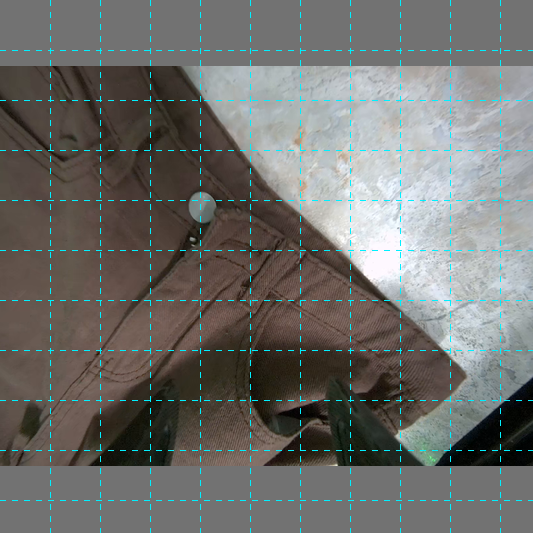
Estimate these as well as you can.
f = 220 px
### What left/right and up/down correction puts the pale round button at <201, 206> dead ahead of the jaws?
left: 3.1 cm; up: 5.3 cm

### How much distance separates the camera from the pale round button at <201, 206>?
14.4 cm

